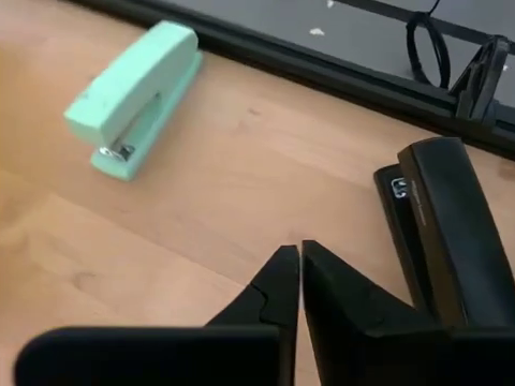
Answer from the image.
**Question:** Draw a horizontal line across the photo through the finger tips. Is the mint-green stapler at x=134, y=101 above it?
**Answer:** Yes.

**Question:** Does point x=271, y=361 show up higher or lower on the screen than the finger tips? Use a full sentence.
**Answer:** In the image, point x=271, y=361 appears lower than the finger tips.

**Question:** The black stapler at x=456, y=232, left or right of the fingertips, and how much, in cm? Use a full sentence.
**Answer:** Lining my fingers up with the black stapler at x=456, y=232 takes a sideways move of 8.7 centimetres right.

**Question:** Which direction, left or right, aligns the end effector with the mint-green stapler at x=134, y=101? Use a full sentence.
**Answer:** The mint-green stapler at x=134, y=101 is positioned to the gripper's left.

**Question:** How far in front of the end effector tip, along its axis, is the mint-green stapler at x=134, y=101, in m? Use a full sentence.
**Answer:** The gripper's remaining advance to be level with the mint-green stapler at x=134, y=101 is 0.131 metres.

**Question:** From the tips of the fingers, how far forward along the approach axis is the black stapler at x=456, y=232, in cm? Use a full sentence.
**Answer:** The black stapler at x=456, y=232 lies ahead of the gripper tips, along the gripper axis, by 6.2 centimetres.

